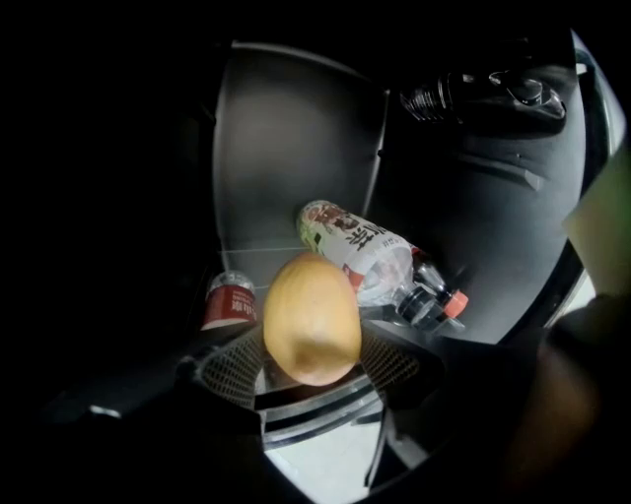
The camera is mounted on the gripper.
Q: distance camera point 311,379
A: 7.0 centimeters.
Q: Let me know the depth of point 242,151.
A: 19.4 centimeters.
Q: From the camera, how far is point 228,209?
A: 22.5 centimeters.
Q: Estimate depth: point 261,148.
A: 20.1 centimeters.
